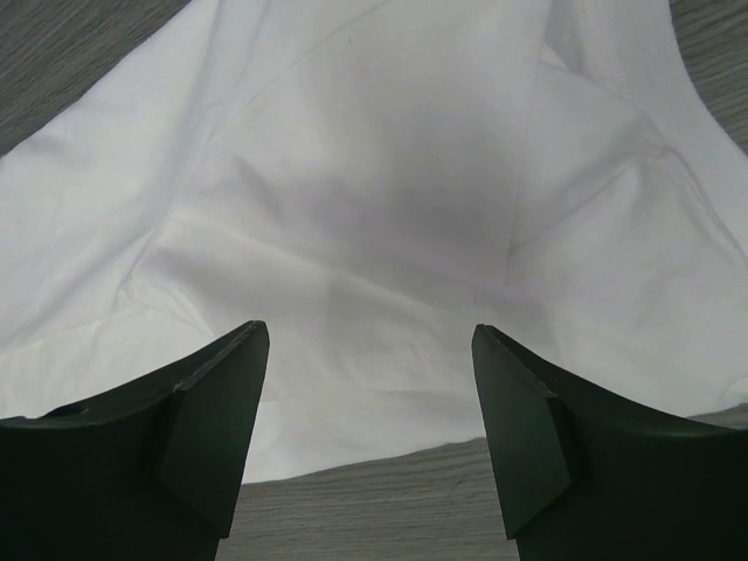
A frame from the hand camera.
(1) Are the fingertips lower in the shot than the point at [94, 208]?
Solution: Yes.
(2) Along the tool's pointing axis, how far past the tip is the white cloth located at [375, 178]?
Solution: Approximately 7.9 cm.
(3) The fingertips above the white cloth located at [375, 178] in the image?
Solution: No.
